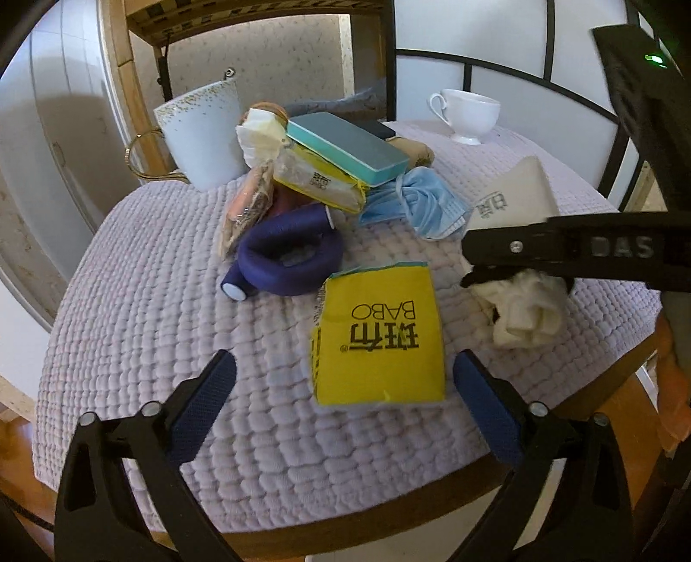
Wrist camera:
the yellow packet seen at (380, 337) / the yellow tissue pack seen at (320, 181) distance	88 millimetres
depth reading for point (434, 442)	96 millimetres
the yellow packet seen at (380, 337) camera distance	110 millimetres
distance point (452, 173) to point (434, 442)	247 millimetres
